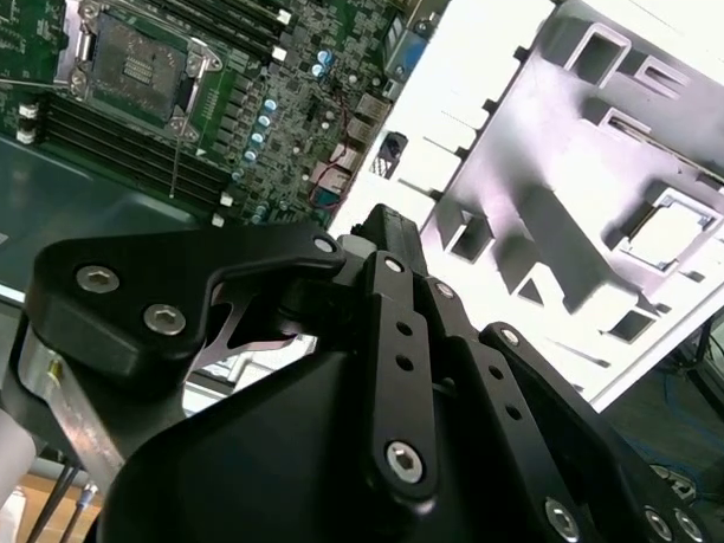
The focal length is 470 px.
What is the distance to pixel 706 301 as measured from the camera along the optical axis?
43.5cm

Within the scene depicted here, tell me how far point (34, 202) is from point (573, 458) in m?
0.344

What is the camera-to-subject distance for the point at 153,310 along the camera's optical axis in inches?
2.98

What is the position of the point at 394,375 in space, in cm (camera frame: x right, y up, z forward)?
(0.6, -1.8, 8.2)

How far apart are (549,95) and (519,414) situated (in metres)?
0.309

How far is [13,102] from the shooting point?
331 millimetres

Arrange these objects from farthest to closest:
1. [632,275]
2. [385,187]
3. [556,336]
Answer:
[556,336], [632,275], [385,187]

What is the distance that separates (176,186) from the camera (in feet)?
1.182

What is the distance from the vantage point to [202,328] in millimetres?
78

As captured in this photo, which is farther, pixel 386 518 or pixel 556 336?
pixel 556 336

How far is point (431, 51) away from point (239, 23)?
0.606 ft

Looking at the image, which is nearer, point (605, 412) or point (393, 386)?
point (393, 386)

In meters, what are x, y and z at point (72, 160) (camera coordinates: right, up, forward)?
(-0.222, 0.085, 0.351)

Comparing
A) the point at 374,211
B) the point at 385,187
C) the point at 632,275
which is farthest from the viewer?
the point at 632,275

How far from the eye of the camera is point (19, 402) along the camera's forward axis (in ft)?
0.275

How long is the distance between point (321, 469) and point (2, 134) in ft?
1.327

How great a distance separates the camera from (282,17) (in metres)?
0.280

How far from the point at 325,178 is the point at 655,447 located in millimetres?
2014

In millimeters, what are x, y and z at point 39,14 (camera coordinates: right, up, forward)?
(-213, 170, 300)

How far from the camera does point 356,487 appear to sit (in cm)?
6.3

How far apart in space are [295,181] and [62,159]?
0.591 ft

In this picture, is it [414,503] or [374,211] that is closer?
[414,503]

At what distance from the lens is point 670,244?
37.8 centimetres
